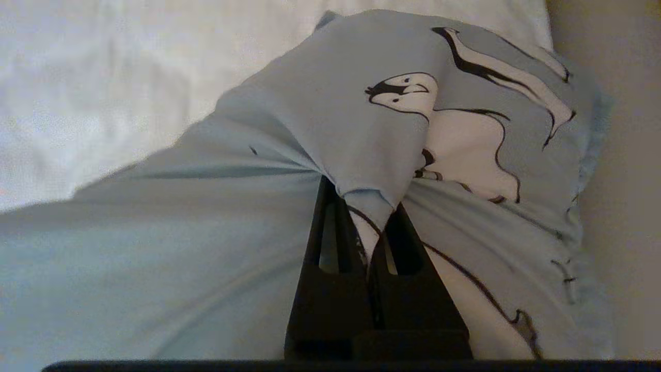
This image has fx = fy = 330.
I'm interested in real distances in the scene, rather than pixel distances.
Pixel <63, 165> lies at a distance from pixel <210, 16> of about thirty-two centimetres.
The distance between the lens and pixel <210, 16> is fifty-five centimetres.
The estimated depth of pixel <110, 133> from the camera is forty-eight centimetres.
